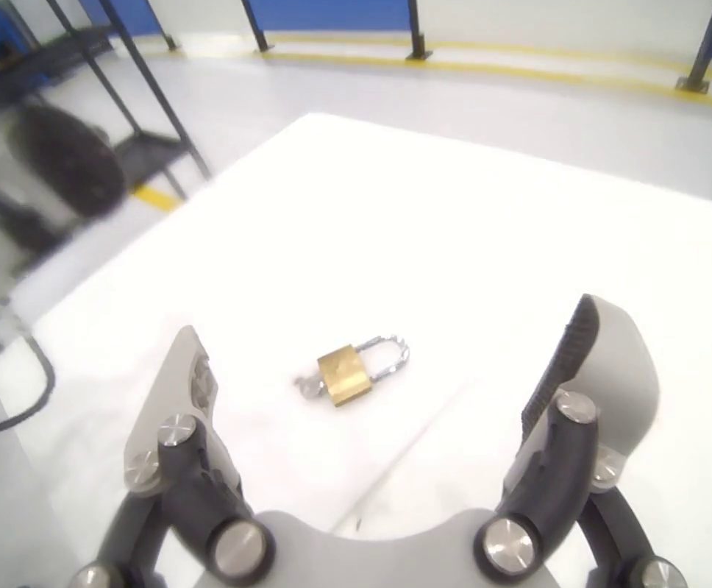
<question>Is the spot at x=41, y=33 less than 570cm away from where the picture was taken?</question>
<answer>yes</answer>
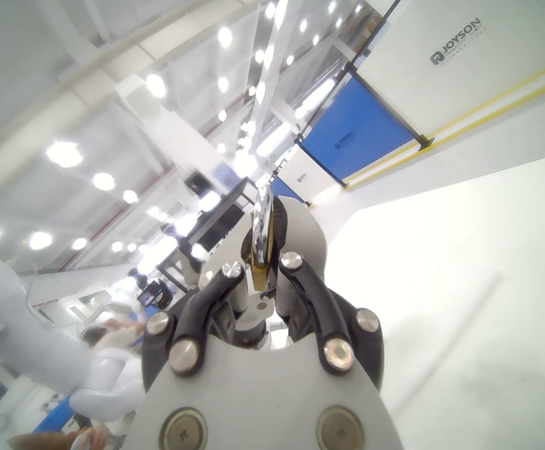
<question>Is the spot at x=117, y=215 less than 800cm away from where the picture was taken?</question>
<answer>yes</answer>
